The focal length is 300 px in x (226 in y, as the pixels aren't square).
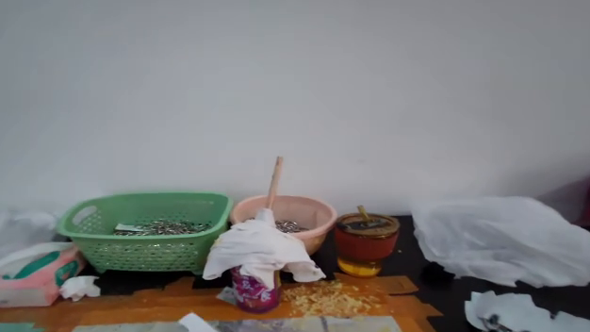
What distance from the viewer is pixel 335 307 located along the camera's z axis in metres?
0.400

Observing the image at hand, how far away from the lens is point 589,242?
0.489 m

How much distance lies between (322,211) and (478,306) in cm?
27.5

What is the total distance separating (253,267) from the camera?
31.8 centimetres

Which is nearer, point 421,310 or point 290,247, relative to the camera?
point 290,247

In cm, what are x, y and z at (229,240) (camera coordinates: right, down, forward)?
(-8.2, 12.4, 35.3)

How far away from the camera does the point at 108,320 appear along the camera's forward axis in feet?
1.114

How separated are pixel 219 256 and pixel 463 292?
358 mm

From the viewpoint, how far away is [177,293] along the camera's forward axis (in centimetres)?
40.6

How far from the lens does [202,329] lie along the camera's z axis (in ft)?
0.985

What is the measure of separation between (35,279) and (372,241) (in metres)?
0.490

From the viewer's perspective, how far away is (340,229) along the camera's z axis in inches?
17.57

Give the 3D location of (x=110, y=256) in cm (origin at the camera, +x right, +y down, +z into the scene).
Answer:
(-29.1, 19.1, 41.5)

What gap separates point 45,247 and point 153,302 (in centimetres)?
21.1

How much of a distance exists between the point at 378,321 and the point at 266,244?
0.203 meters

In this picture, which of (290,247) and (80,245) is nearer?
(290,247)

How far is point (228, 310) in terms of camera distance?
0.375m

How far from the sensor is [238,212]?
1.721 ft

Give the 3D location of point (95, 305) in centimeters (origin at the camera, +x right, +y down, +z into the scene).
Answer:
(-28.5, 26.7, 36.5)

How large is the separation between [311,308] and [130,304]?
25.6 cm
